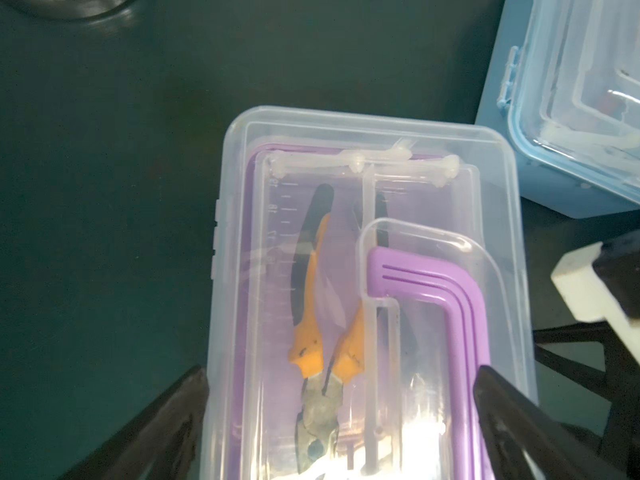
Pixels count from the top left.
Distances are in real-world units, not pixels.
Input: What's the as-the-crow-flies distance from the point at (79, 256) to the point at (588, 277)? Round it. Answer in a sentence.
Output: The straight-line distance between the point at (79, 256) and the point at (588, 277) is 33 cm.
Input: From the camera, how far is the point at (79, 256)? Round it. Answer in a sentence.
Output: The point at (79, 256) lies at roughly 22 cm from the camera.
Input: Identify the one closer to the camera: the point at (443, 76) or the point at (255, 110). Answer in a sentence.
Output: Measured from the camera, the closer of the point at (443, 76) and the point at (255, 110) is the point at (255, 110).
Input: i need the depth for the point at (313, 52)
Round it. Answer in a sentence.
Output: The point at (313, 52) is at a depth of 25 cm.
Input: Compared with the point at (588, 277), is the point at (435, 85) farther from the camera? (Y/N)
Output: Y.
